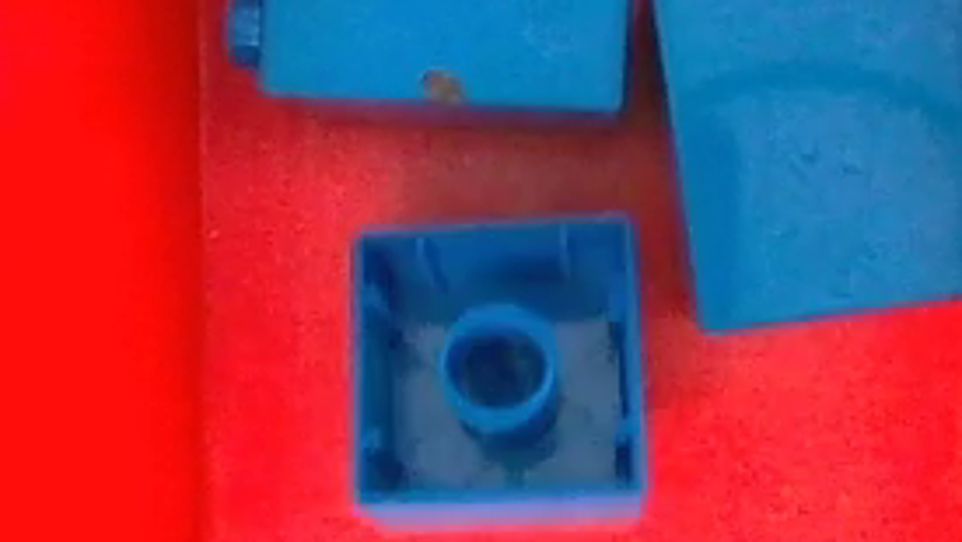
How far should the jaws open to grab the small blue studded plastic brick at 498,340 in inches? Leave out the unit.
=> 1.2
